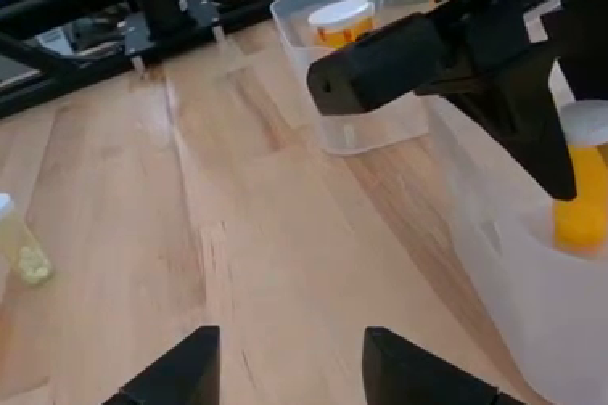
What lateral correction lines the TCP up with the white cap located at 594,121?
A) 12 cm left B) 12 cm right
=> B)
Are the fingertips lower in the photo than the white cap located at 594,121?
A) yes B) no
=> A)
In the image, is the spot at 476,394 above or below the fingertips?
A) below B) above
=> A)
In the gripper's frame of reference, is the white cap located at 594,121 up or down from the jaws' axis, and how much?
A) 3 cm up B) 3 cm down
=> A)
